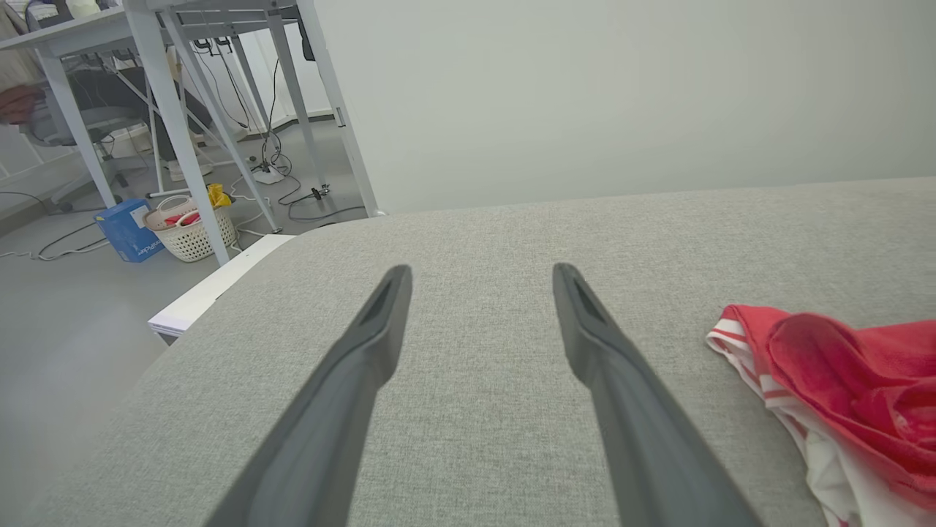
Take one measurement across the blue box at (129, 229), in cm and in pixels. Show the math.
Physical span ≈ 23.0 cm
Edges: (118, 204), (144, 260)
Apparent span = sqrt((144 - 118)^2 + (260 - 204)^2) = 62 px
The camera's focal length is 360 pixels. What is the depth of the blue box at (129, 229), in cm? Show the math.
Distance from the camera = focal length * physical span / apparent span = 360 * 23.0 / 62 = 133.5 cm
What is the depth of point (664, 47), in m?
0.49
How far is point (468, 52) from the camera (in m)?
0.55
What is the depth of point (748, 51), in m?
0.47
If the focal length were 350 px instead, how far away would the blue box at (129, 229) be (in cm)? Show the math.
Distance from the camera = focal length * physical span / apparent span = 350 * 23.0 / 62 = 129.8 cm
